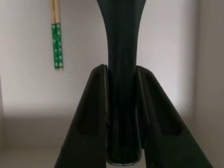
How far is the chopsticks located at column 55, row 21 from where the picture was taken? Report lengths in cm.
About 32.7 cm.
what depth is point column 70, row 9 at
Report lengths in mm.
I'd say 328 mm.
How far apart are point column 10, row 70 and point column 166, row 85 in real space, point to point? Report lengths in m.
Just about 0.266 m.
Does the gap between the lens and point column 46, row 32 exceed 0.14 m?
yes
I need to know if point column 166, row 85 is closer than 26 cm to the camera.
no
